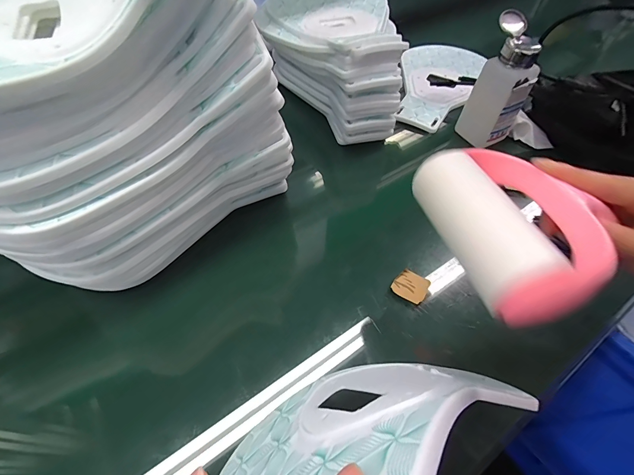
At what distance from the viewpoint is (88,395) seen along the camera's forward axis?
1.02 meters

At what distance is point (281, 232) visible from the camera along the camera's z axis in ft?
1.51

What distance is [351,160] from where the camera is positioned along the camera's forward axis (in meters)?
0.52

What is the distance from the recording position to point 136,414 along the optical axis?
104.7 centimetres

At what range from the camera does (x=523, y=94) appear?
16.29 inches

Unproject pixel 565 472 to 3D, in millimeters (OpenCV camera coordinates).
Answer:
(422, 399, 571)

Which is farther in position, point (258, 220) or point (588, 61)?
point (588, 61)

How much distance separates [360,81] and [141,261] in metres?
0.30

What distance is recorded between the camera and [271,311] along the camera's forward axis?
586 millimetres

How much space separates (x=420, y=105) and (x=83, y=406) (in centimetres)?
120.8

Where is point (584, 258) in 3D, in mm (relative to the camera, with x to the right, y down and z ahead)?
(145, 11, 182)

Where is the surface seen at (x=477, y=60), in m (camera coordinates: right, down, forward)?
(0.285, -0.316, 0.600)

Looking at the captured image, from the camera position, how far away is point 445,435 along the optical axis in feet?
0.41

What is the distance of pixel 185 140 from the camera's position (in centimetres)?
25.7

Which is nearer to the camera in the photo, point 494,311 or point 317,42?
point 494,311

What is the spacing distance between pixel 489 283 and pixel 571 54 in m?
1.41

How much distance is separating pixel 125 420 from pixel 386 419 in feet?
3.88

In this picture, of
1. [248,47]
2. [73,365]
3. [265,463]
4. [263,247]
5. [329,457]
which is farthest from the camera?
[73,365]

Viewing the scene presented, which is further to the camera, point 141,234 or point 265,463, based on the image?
point 141,234

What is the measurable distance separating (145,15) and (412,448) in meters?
0.26

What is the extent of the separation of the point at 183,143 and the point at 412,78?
17.37 inches

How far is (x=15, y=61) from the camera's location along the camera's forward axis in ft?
0.58

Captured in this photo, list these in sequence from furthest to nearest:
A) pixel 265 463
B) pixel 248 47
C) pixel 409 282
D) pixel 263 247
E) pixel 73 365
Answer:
1. pixel 73 365
2. pixel 263 247
3. pixel 409 282
4. pixel 248 47
5. pixel 265 463
